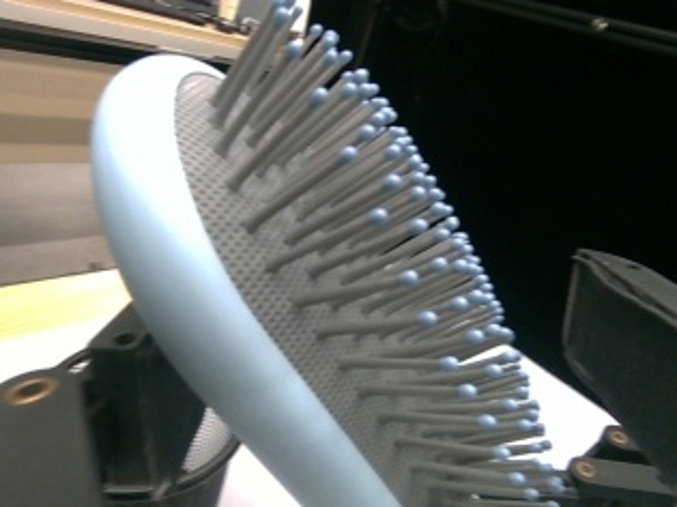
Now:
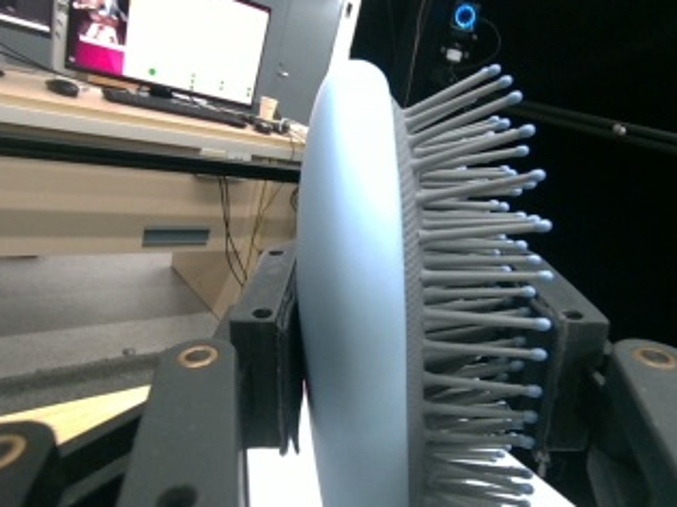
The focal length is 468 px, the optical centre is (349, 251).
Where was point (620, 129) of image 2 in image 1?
[598, 25]
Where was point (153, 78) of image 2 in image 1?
out of view
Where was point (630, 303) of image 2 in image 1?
[595, 206]
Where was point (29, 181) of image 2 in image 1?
out of view
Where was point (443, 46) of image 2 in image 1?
out of view
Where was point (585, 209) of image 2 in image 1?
[558, 112]
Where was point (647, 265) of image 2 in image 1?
[615, 167]
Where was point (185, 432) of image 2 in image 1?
on the gripper
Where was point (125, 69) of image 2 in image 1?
out of view
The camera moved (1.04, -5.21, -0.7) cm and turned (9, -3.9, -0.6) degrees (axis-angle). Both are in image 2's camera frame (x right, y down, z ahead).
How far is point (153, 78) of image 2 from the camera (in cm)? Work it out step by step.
Same point in image 1: out of view, so can't triangulate
Depth by eye: about 153.5 cm
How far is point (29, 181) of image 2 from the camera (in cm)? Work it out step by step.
Same point in image 1: out of view, so can't triangulate
Depth by eye: about 116.5 cm
